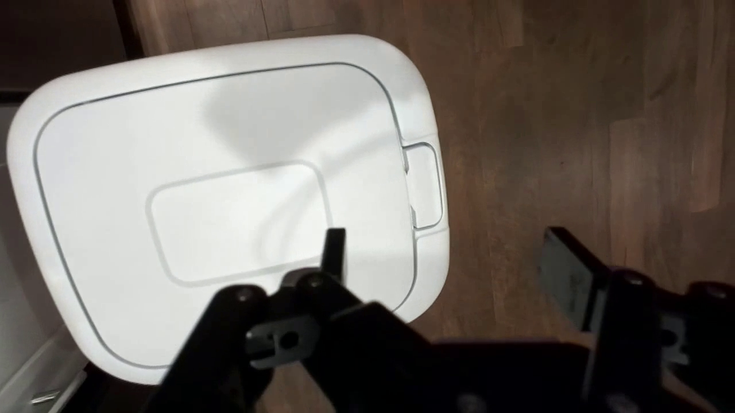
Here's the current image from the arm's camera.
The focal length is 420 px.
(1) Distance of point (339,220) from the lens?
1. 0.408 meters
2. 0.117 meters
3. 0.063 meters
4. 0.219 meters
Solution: 1
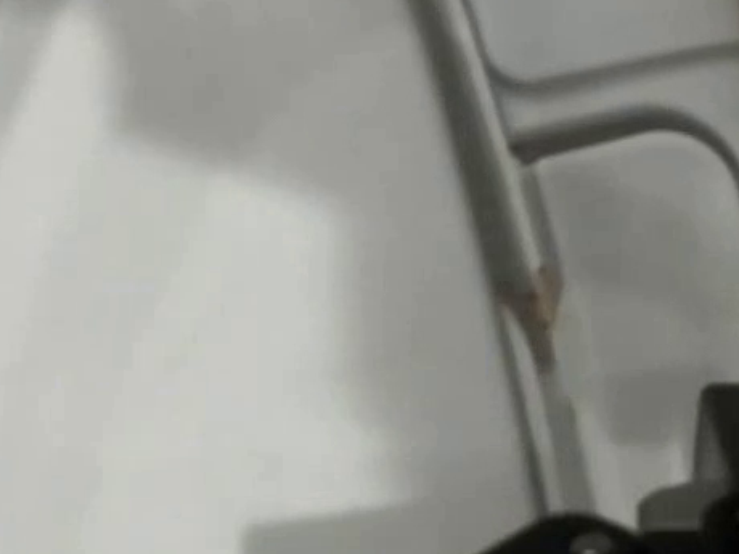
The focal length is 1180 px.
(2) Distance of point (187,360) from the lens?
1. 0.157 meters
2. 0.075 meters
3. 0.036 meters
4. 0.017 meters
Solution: 1
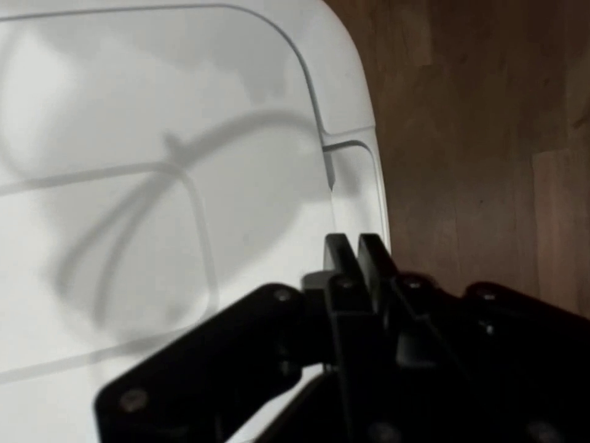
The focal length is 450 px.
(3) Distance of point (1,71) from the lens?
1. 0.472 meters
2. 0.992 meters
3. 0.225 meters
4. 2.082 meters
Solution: 3
